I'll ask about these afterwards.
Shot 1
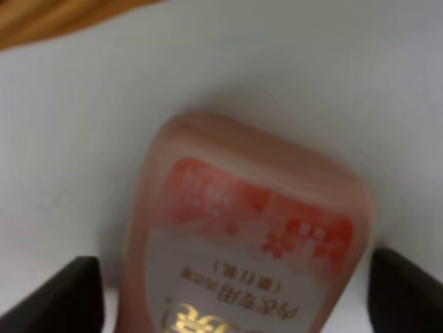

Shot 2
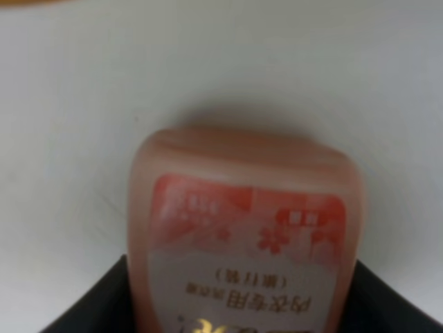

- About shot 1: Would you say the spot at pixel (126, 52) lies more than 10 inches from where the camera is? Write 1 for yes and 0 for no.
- 0
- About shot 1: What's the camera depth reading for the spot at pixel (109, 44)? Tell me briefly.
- About 4.8 inches.
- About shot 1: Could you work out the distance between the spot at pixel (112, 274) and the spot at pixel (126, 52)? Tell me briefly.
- About 2.8 inches, straight-line.
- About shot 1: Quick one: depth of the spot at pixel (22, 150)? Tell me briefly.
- The camera is 5.1 inches from the spot at pixel (22, 150).
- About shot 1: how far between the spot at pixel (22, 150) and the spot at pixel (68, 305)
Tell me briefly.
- 2.0 inches
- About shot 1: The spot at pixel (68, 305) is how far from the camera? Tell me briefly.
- It's roughly 4.5 inches from the lens.
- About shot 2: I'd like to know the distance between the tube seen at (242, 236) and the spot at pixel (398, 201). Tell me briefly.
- Around 2.4 inches, point to point.
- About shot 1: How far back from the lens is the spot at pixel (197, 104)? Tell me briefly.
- The depth is 4.9 inches.
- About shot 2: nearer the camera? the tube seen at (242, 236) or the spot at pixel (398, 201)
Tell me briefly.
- The tube seen at (242, 236) is the nearer one.
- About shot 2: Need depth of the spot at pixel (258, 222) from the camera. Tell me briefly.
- 3.7 inches from the camera.
